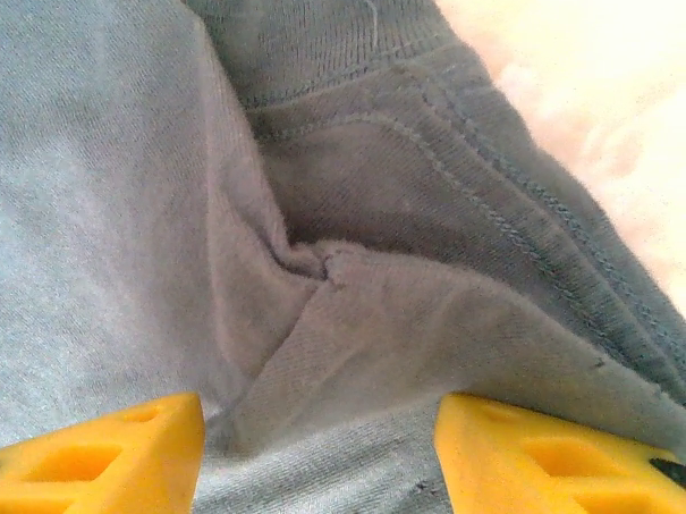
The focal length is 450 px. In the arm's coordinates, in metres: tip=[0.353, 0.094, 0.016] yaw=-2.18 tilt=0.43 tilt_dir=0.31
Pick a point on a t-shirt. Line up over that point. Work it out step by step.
T-shirt: at (269, 199)
Going straight down, the gripper lands at: (326, 415)
Error right in the picture ≈ -0.011 m
Error up in the picture ≈ 0.045 m
Picture right, in the arm's axes = (cos(yaw), sin(yaw)) = (cos(-2.18), sin(-2.18)) = (-0.572, -0.820)
Picture up, in the arm's axes = (-sin(yaw), cos(yaw)) = (0.820, -0.572)
Move = error right × picture right + error up × picture up = -0.011 × (-0.572, -0.820) + 0.045 × (0.820, -0.572) = (0.043, -0.017) m
New position = tip + move = (0.353, 0.094) + (0.043, -0.017) = (0.396, 0.077) m
Distance to move = √(0.043² + (-0.017)²) = 0.046 m
Lined up before the move (within 0.02 m)? 0.046 ≥ 0.02, so no
